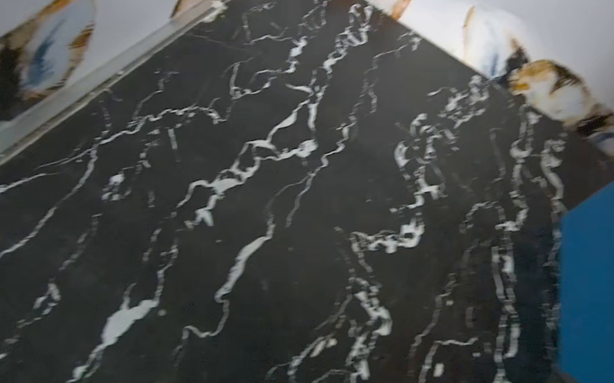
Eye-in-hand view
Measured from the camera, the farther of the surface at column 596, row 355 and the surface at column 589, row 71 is the surface at column 589, row 71.
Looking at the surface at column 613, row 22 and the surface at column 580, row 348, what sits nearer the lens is the surface at column 580, row 348.
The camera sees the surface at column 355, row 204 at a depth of 28.6 centimetres.
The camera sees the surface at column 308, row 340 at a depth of 22.8 centimetres.
